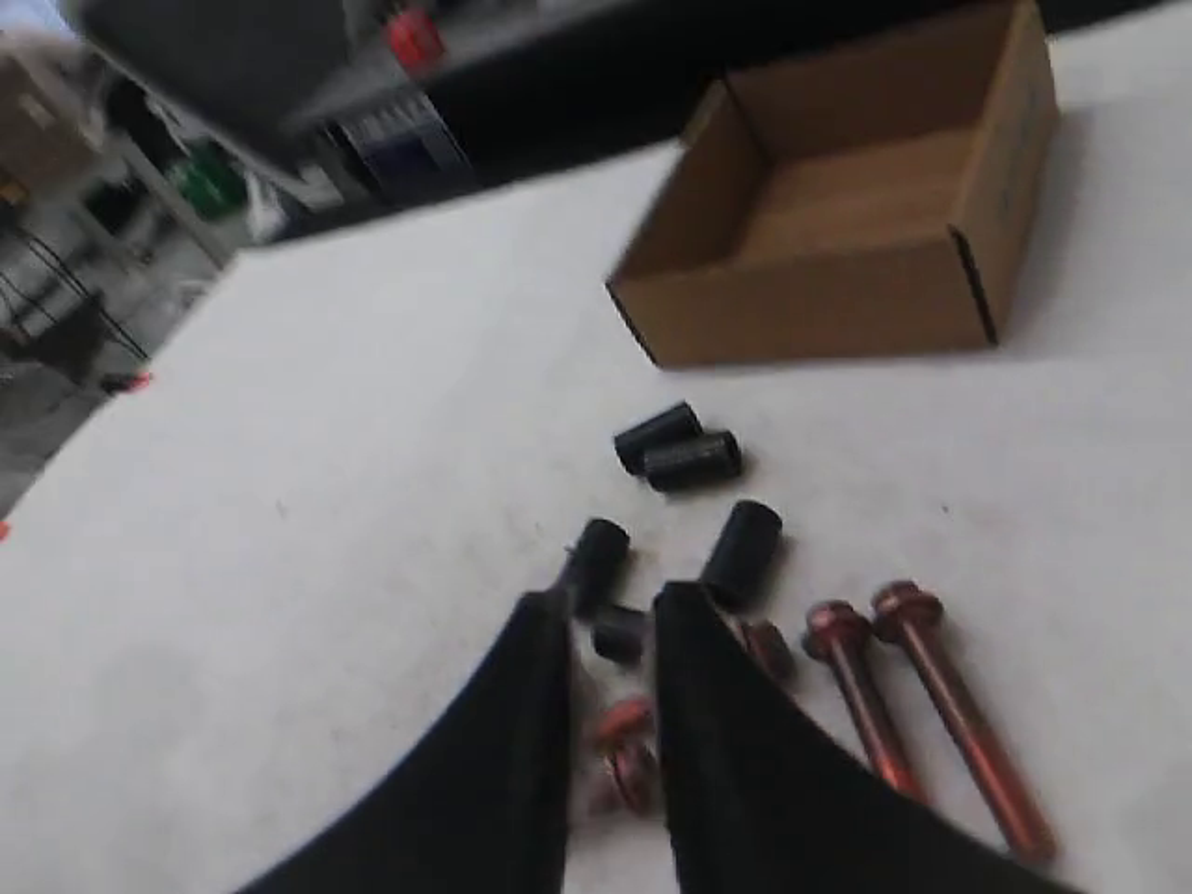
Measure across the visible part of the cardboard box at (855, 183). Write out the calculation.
Physical size: about 16.3 cm
Endpoints: (660, 194), (1039, 173)
Size in pixels = sqrt((1039 - 660)^2 + (194 - 173)^2) = 380 px
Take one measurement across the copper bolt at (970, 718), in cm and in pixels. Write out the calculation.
Physical size: about 7.7 cm
Endpoints: (887, 585), (1055, 853)
Size in pixels = sqrt((1055 - 887)^2 + (853 - 585)^2) = 316 px
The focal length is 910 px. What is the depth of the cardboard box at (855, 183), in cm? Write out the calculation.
Depth = focal length * physical size / size in pixels = 910 * 16.3 / 380 = 39.0 cm
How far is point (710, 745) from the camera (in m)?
0.083
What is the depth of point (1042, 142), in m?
0.379
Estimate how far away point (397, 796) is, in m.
0.072
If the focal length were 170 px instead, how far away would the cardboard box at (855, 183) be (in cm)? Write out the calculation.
Depth = focal length * physical size / size in pixels = 170 * 16.3 / 380 = 7.3 cm
